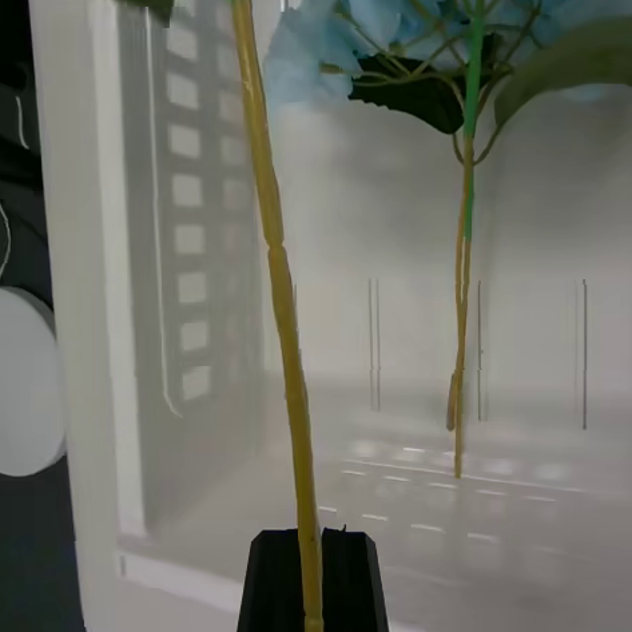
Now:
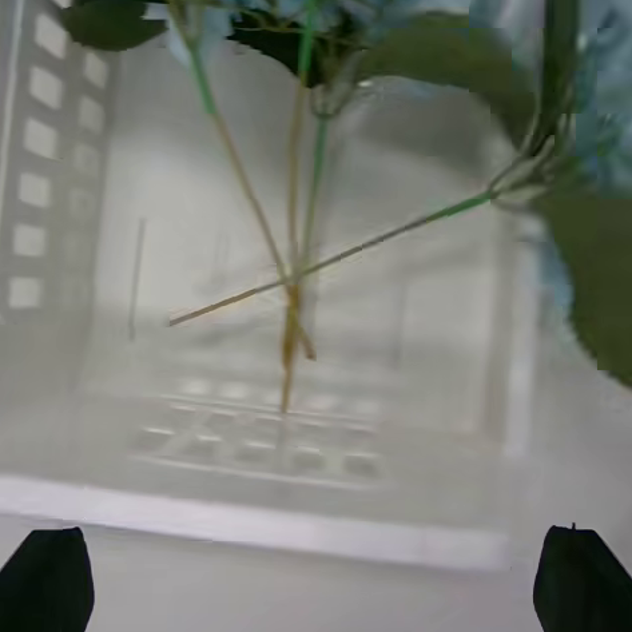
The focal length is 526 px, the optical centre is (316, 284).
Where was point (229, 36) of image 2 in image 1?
[350, 95]
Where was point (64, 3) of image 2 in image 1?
[192, 104]
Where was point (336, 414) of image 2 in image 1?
[517, 480]
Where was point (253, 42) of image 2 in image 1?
[376, 98]
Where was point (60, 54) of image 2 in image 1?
[196, 153]
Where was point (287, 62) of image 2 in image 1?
[420, 112]
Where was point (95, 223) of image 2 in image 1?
[253, 295]
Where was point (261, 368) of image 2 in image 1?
[429, 429]
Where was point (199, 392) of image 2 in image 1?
[369, 454]
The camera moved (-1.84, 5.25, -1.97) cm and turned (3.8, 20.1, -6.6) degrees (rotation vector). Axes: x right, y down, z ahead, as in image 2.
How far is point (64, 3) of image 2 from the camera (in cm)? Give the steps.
Match in image 1: (192, 104)
Lens distortion: small
Corrected for the turn = (192, 104) rotated by (-3.8, -20.1, 6.6) degrees = (0, 92)
Parallax in y = 92 - 3 = 89 px
Pixels from centre = 92 - 284 = -192 px
Depth = (focal length · move down - pixels from centre · move ahead) / parallax = (526 · 5.25 - (-192) · (-1.97)) / 89 = (2761.5 - 378.24) / 89 = 2383.26 / 89 = 26.8 cm
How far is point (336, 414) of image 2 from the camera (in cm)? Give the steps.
Match in image 1: (517, 480)
Lens distortion: small
Corrected for the turn = (517, 480) rotated by (-3.8, -20.1, 6.6) degrees = (302, 519)
Parallax in y = 519 - 414 = 105 px
Pixels from centre = 519 - 284 = 235 px
Depth = (focal length · move down - pixels from centre · move ahead) / parallax = (526 · 5.25 - 235 · (-1.97)) / 105 = (2761.5 - (-462.95)) / 105 = 3224.45 / 105 = 30.7 cm
